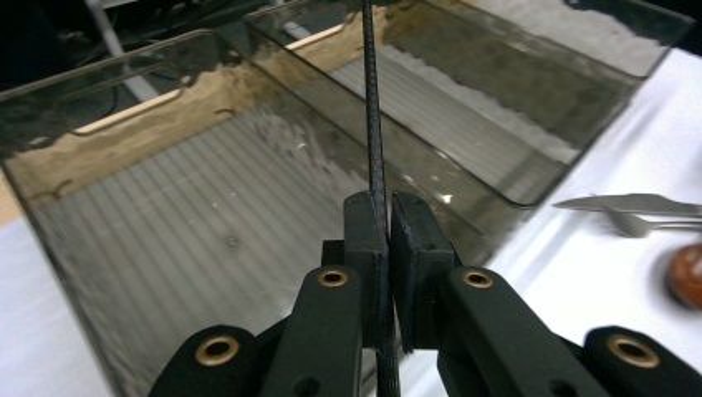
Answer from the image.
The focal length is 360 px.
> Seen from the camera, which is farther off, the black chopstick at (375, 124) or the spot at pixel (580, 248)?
spot at pixel (580, 248)
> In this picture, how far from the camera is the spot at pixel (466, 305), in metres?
0.065
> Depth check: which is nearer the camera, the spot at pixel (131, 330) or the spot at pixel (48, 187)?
spot at pixel (131, 330)
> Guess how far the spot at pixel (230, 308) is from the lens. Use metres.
0.218
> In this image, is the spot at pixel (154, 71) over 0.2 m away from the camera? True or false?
true
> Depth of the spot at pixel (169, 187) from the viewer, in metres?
0.269
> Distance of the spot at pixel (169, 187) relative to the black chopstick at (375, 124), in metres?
0.198
